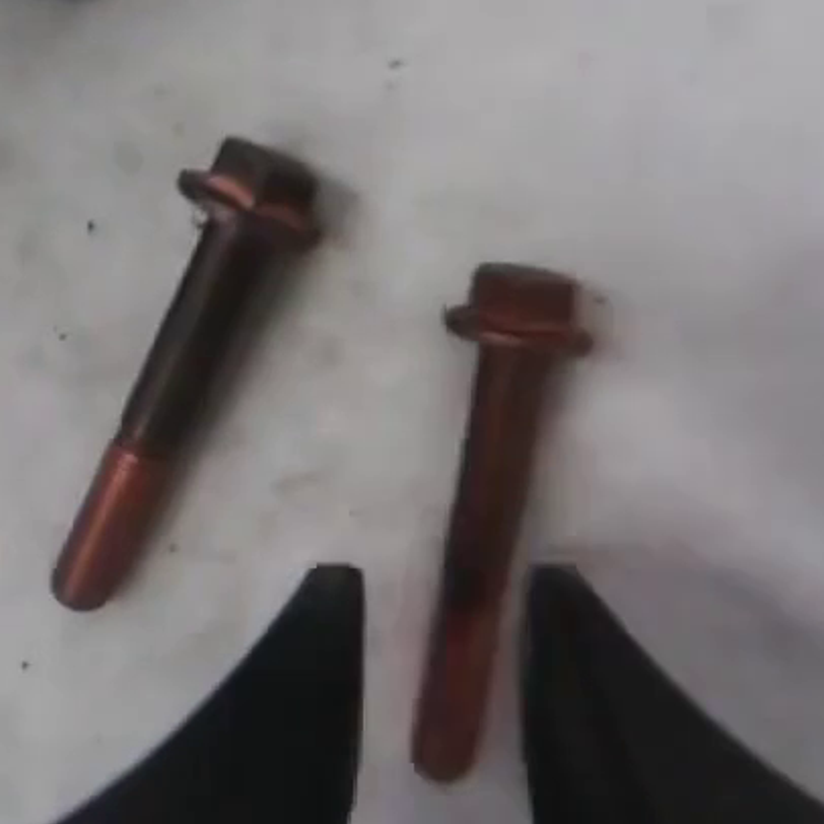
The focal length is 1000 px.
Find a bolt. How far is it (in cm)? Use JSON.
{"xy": [254, 197], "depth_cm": 13.5}
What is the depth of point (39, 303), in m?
0.157
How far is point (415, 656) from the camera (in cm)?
15.2
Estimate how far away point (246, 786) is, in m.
0.072
